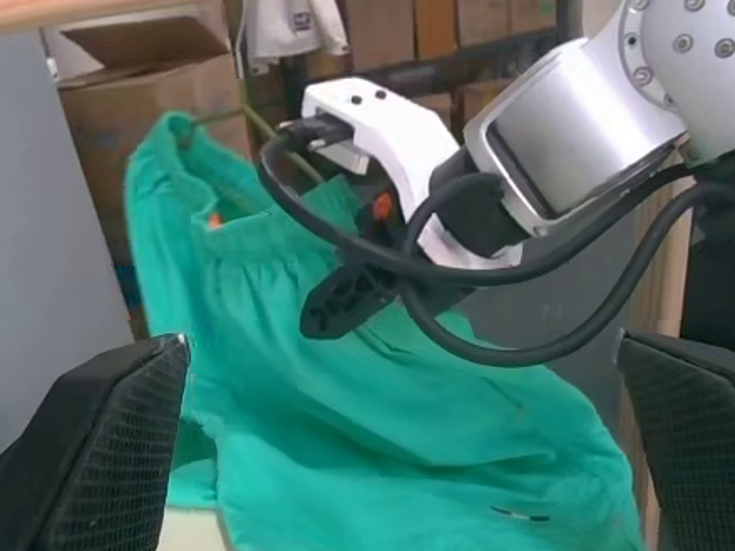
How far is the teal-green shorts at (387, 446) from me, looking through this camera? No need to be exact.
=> 39 cm from the camera.
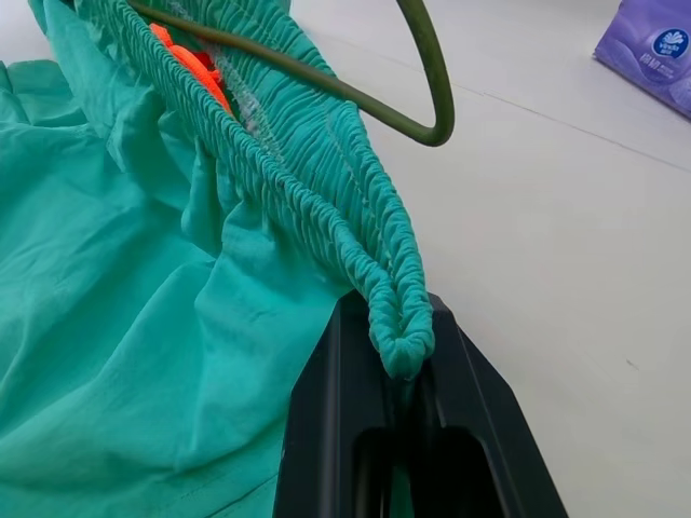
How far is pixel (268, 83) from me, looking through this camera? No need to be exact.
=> 12 cm from the camera.
